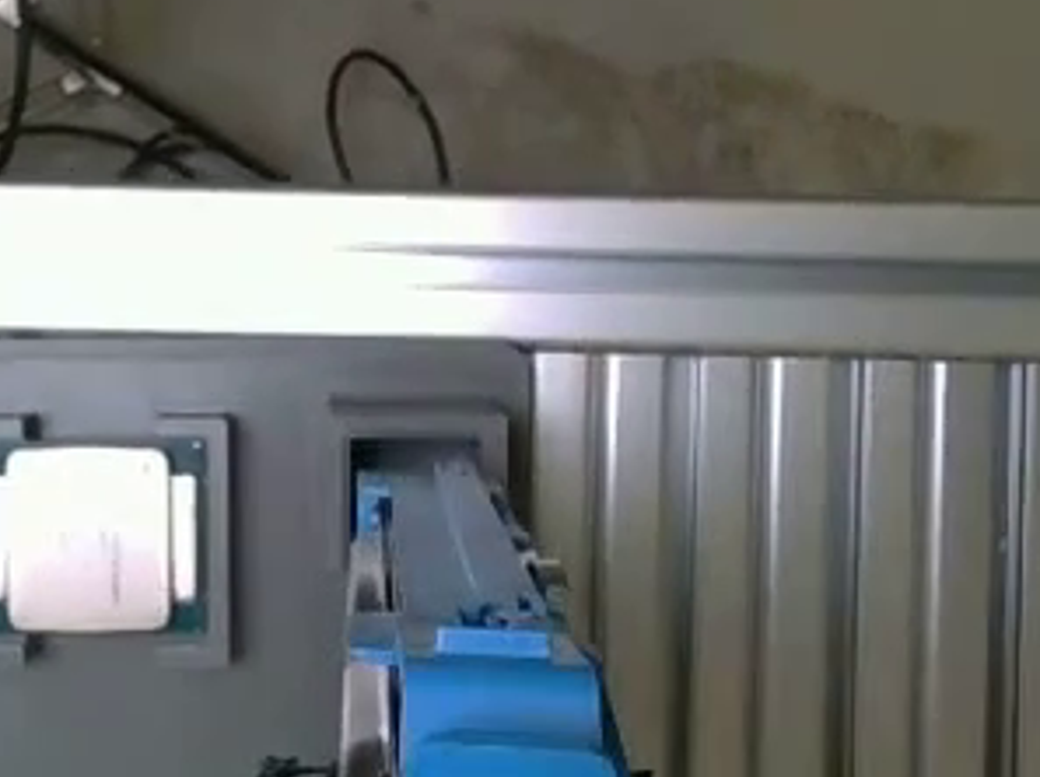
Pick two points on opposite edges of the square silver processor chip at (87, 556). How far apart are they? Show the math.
Actual size ~ 4.2 cm
Endpoints: (87, 449), (87, 631)
Apparent size = 631 - 449 = 182 px
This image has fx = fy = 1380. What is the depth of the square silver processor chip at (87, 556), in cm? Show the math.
Distance = focal length * actual size / apparent size = 1380 * 4.2 / 182 = 31.8 cm
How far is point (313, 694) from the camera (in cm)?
32.9
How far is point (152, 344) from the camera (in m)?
0.333
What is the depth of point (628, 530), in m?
0.336
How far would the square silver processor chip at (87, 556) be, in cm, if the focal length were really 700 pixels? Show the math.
Distance = focal length * actual size / apparent size = 700 * 4.2 / 182 = 16.2 cm
